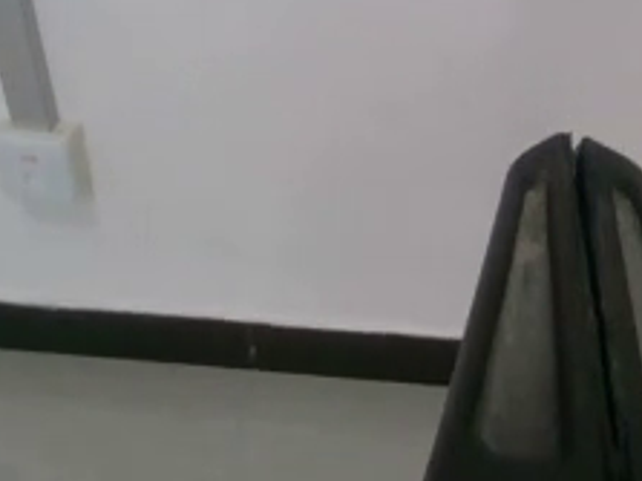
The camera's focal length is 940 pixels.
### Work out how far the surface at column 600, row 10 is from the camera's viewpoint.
64.4 cm

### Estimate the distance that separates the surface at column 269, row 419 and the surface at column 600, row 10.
46.6 cm

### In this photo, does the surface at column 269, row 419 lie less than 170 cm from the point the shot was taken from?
Yep

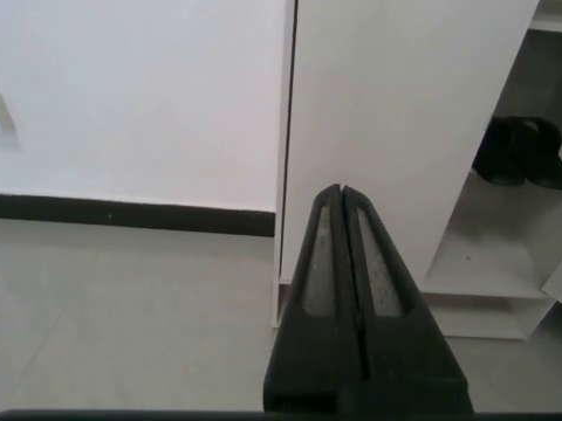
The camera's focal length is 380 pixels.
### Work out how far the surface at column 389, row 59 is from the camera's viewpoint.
35.9 cm

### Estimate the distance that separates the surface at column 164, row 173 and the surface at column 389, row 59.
48.6 cm

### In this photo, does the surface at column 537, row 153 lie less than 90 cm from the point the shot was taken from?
Yep

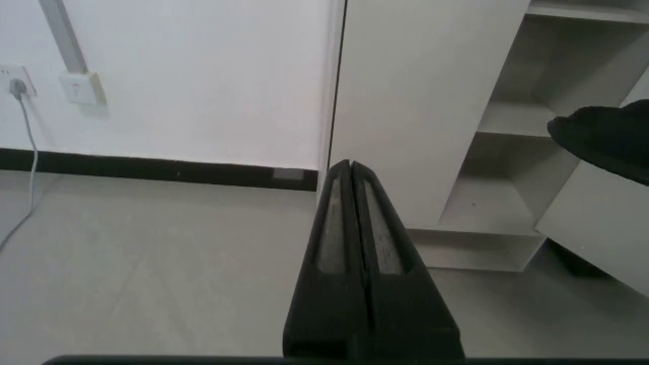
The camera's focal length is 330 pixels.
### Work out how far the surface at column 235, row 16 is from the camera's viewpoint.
61.2 cm

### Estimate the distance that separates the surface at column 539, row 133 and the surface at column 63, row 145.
99.2 cm

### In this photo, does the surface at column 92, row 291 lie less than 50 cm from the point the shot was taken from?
Nope

